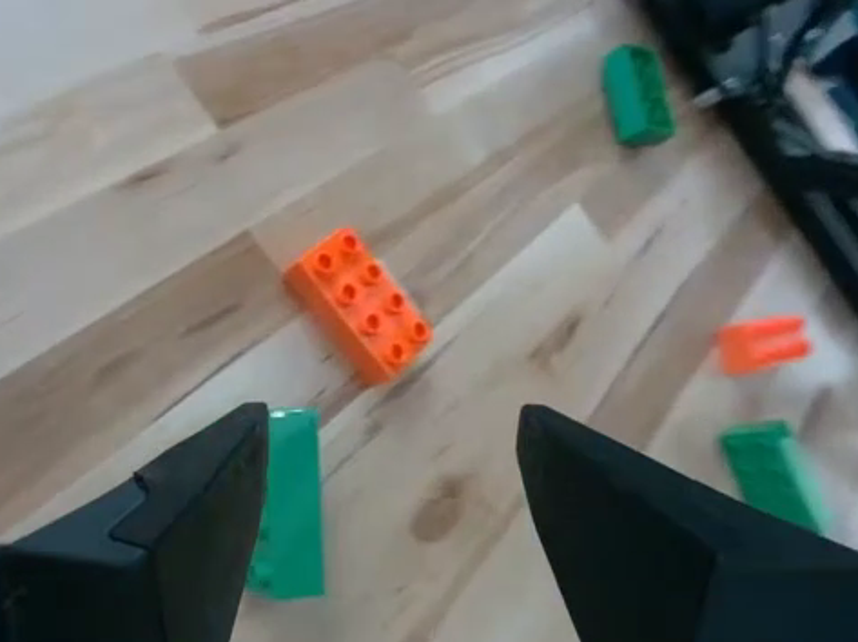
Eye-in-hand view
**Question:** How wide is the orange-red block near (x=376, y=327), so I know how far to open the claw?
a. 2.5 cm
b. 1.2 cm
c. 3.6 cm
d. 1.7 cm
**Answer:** c

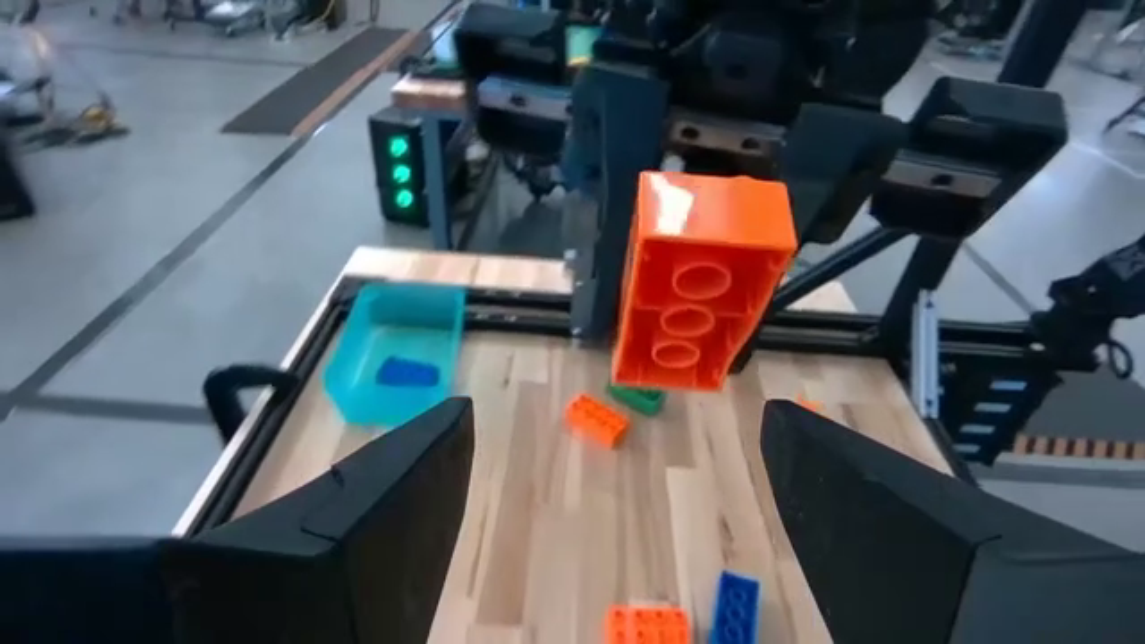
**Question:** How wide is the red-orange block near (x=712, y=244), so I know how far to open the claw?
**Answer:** 3.0 cm.

